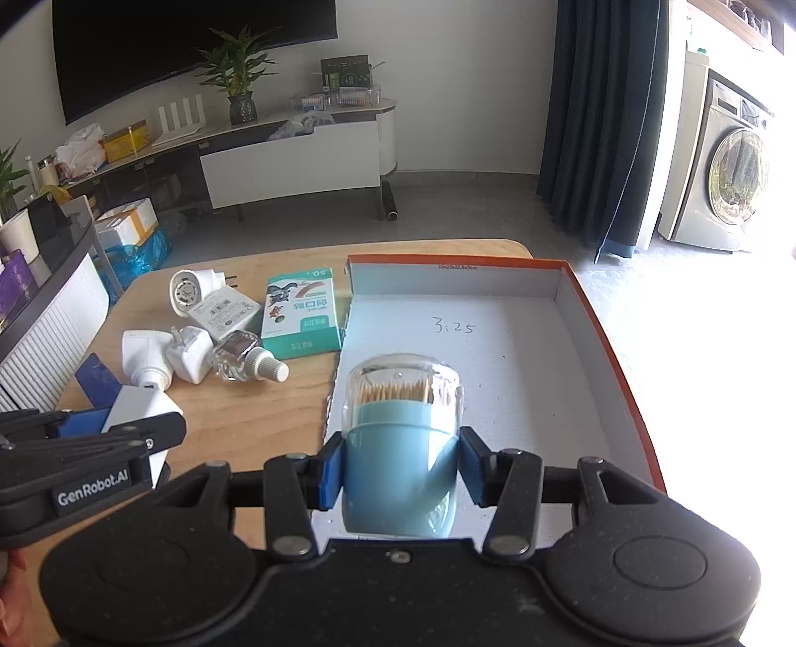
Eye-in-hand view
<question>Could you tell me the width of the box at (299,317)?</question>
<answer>7 centimetres, roughly.</answer>
